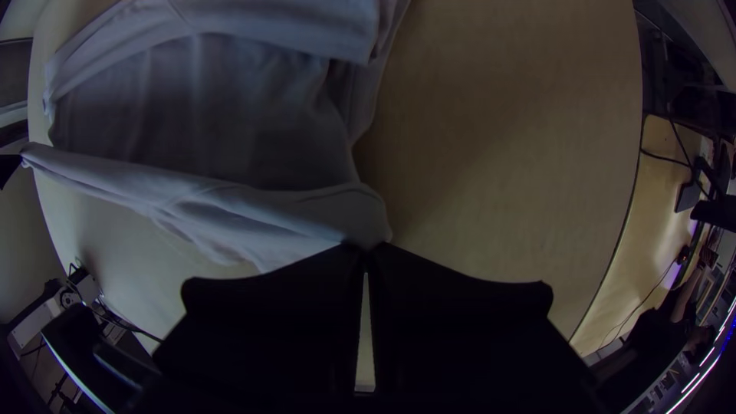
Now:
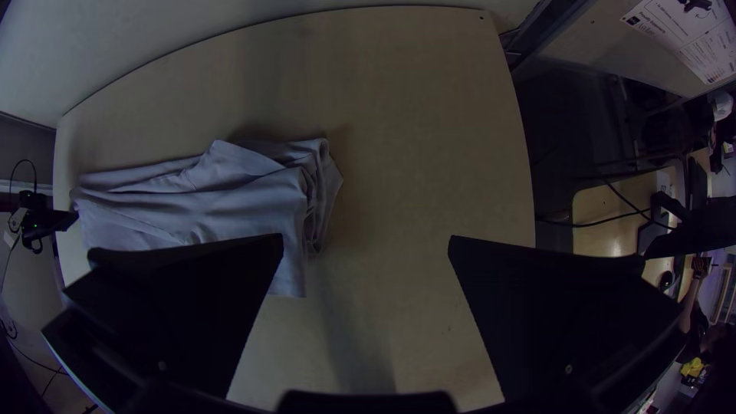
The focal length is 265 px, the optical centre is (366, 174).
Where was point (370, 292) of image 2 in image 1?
[454, 169]
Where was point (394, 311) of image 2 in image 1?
[483, 208]
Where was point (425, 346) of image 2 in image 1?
[508, 268]
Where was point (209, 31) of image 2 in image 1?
out of view
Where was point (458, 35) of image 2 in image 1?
out of view
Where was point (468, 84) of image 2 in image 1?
out of view
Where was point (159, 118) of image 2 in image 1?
out of view
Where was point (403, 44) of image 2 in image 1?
out of view
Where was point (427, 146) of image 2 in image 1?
out of view
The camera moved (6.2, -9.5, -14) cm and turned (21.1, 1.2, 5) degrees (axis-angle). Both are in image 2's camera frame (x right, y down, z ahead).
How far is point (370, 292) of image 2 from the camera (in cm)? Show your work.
In image 1: (454, 169)
Lens distortion: too large to triangulate
Estimated depth ≈ 32.8 cm
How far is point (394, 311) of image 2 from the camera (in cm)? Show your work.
In image 1: (483, 208)
Lens distortion: too large to triangulate
Estimated depth ≈ 32.6 cm
